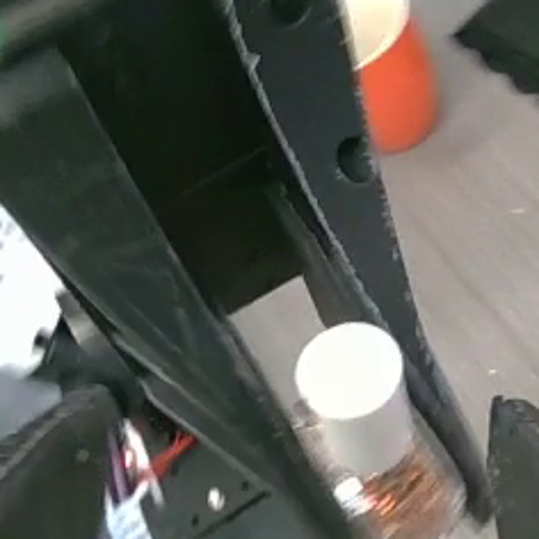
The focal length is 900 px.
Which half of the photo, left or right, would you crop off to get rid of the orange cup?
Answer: right
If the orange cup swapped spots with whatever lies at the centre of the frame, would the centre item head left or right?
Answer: right
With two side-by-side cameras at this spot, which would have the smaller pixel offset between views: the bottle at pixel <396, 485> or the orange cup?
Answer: the orange cup
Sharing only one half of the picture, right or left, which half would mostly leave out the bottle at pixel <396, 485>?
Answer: left
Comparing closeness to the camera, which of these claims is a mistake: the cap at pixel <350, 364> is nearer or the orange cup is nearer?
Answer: the orange cup is nearer
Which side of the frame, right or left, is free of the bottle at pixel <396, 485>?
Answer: left
